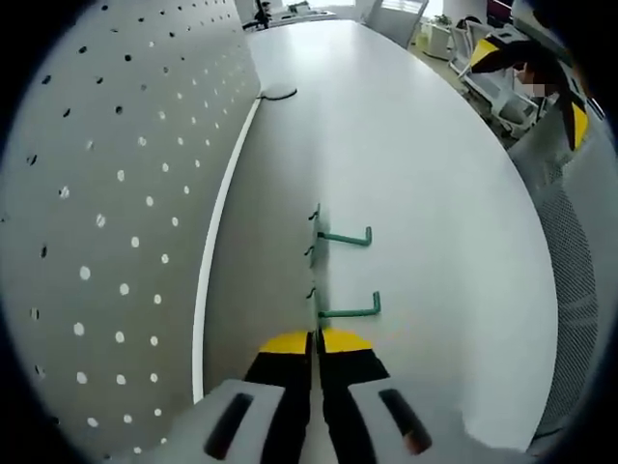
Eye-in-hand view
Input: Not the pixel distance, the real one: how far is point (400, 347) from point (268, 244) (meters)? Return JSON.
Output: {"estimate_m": 0.120}
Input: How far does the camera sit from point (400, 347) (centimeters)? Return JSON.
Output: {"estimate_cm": 11.0}
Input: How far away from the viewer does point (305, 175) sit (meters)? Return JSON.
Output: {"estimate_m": 0.176}
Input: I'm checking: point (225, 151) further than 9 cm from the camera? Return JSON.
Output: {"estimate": true}
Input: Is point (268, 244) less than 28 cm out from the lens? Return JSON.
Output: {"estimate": true}
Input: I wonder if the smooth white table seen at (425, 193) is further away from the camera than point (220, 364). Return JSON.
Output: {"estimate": true}
